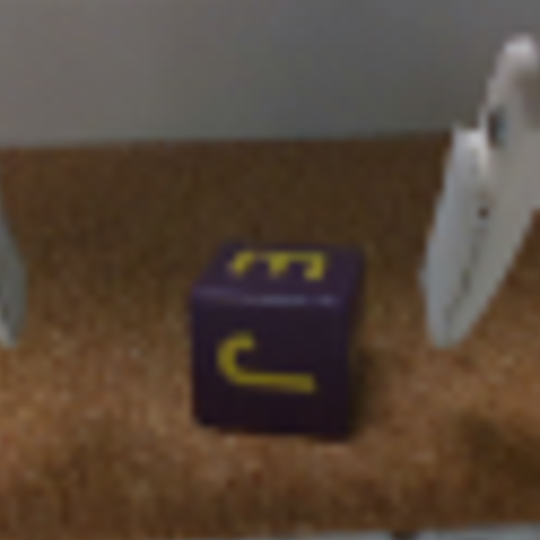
Operator: Give a pixel on a purple block, and its distance along the optical axis in millimeters.
Robot: (283, 335), 197 millimetres
